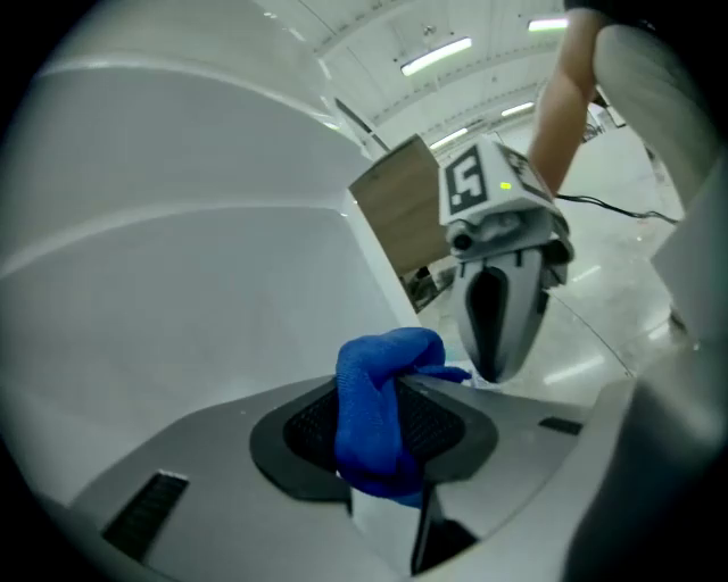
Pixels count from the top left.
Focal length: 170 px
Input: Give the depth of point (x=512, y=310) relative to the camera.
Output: 10.1 cm
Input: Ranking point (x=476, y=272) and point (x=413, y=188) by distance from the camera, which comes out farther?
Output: point (x=413, y=188)
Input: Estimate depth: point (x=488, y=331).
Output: 12.3 cm
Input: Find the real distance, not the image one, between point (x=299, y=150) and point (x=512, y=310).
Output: 17.7 cm
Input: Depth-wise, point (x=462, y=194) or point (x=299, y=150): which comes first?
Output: point (x=299, y=150)
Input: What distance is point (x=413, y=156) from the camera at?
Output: 65.5 cm
